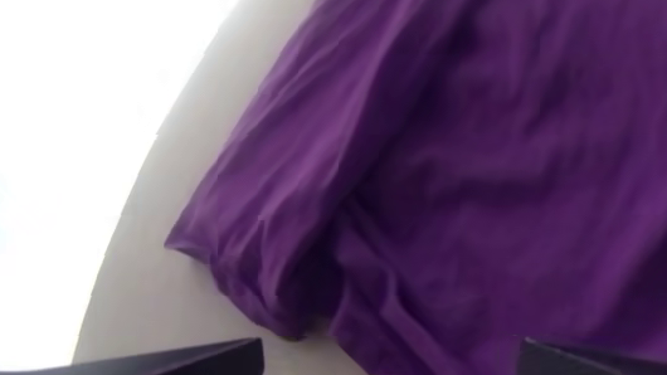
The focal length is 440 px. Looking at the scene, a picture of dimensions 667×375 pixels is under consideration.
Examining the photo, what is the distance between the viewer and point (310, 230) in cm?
21.7

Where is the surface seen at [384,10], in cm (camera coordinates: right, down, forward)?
(3.3, -12.5, 28.7)

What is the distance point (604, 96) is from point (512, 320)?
0.114 m

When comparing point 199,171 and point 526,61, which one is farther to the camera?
point 199,171

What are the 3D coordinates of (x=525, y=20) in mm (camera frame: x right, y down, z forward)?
(102, -95, 211)

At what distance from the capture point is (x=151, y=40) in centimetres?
52.1

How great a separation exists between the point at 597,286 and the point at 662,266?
0.029 metres

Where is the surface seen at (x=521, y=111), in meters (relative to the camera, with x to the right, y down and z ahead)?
(0.092, -0.040, 0.200)

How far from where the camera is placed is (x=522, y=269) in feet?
0.563

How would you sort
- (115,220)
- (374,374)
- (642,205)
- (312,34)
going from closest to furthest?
(642,205) < (374,374) < (312,34) < (115,220)

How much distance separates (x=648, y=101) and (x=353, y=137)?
14.8 centimetres

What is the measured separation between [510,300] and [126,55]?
1.752 feet

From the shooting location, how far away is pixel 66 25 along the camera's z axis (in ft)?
1.463

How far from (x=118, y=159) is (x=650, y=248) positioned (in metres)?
0.575

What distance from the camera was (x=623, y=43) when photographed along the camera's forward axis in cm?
17.1

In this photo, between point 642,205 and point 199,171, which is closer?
point 642,205

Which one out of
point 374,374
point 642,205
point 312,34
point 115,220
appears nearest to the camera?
point 642,205

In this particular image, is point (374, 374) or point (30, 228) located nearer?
point (374, 374)

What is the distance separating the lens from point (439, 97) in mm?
232

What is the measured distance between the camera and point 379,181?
0.231m

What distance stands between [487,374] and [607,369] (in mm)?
113

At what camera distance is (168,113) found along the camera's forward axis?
1.520ft

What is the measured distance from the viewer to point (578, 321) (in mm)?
146
